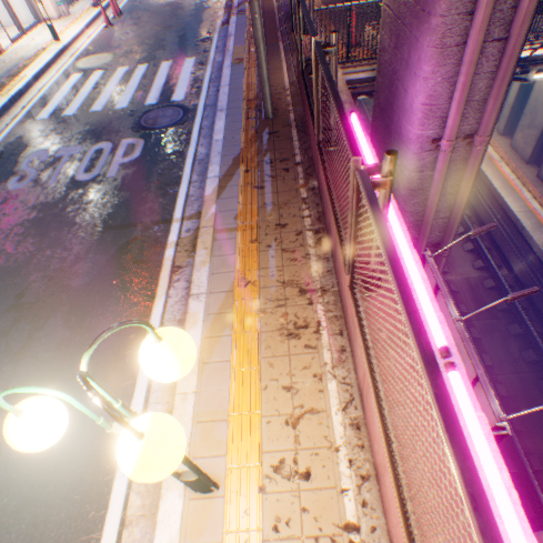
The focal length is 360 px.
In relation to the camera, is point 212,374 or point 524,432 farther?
point 524,432

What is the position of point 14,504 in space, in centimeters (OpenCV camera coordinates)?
(-254, 233, 350)

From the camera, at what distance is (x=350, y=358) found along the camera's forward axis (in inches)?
150

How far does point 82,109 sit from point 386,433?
1125 centimetres

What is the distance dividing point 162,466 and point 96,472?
9.40 feet

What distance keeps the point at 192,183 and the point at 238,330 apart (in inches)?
147

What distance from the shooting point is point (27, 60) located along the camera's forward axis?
13.1 m

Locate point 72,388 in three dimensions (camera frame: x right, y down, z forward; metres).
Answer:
(-2.39, 1.42, 4.30)

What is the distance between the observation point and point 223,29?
1361cm

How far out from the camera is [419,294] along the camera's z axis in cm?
338

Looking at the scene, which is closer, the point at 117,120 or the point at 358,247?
the point at 358,247

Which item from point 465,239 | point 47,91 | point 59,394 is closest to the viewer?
point 59,394

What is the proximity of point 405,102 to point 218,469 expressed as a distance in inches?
245

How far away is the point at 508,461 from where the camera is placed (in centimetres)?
896

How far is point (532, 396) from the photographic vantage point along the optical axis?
10.1m

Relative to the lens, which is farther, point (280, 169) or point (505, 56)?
point (280, 169)

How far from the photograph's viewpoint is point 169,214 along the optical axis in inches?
252

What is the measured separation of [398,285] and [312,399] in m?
2.35

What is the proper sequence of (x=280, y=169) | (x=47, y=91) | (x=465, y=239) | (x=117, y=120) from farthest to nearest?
(x=465, y=239) > (x=47, y=91) > (x=117, y=120) > (x=280, y=169)

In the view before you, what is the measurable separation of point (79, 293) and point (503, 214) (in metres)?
15.4

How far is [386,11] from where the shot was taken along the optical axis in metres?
6.75

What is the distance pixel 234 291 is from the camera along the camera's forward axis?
4724mm

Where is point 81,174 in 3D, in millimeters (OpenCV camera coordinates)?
(-3987, -2008, 7729)
